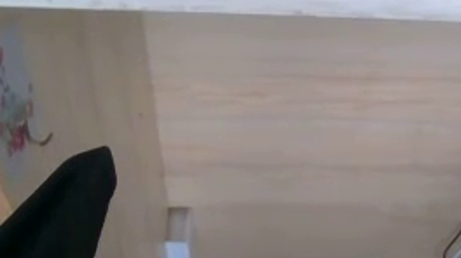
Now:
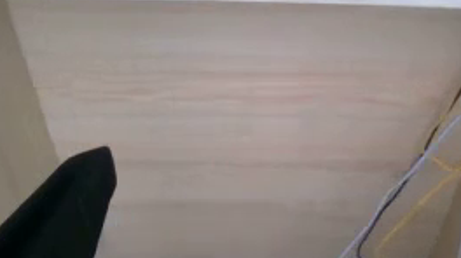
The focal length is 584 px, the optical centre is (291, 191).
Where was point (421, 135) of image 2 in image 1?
out of view
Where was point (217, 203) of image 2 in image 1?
[312, 205]
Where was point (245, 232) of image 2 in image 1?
[334, 235]
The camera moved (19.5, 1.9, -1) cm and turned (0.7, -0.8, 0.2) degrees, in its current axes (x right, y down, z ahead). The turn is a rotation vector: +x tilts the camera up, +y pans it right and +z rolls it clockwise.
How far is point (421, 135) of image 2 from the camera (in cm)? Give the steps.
Same point in image 1: out of view, so can't triangulate
Depth by eye ≈ 99.2 cm
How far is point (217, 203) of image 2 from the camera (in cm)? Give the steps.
Same point in image 1: (312, 205)
Lens distortion: small
Corrected for the turn = (312, 205) rotated by (-0.7, 0.8, -0.2) degrees = (320, 212)
Disparity in x = 320 − 217 = 103 px
Pixels from centre = 320 − 291 = 29 px
Depth = (focal length × move right − pixels from centre × move ahead) / disparity = (584 × 19.5 − 29 × (-1)) / 103 = (11388 − (-29)) / 103 = 11417 / 103 = 110.8 cm
